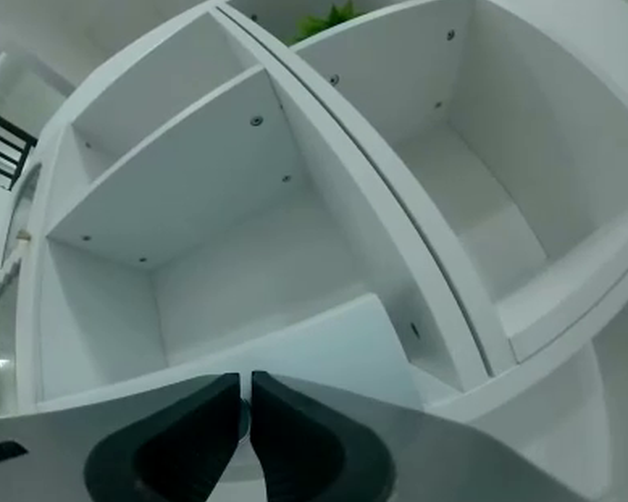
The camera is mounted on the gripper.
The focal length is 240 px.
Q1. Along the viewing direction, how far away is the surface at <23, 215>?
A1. Estimated at 0.270 metres.

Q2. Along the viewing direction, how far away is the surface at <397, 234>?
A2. Estimated at 0.142 metres.

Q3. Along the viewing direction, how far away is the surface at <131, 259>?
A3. Estimated at 0.372 metres.

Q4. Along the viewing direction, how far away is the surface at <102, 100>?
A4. Estimated at 0.338 metres.

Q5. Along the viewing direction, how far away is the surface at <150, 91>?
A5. Estimated at 0.385 metres.

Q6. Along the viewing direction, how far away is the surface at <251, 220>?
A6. Estimated at 0.435 metres.

